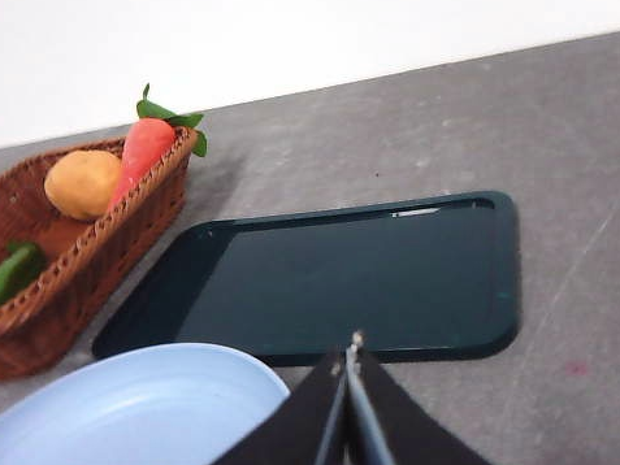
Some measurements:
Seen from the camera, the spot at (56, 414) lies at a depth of 32.6 centimetres.
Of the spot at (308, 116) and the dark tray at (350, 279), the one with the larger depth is the spot at (308, 116).
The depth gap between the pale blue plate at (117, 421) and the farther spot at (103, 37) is 47.0 centimetres.
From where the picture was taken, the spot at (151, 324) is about 39.6 centimetres away.
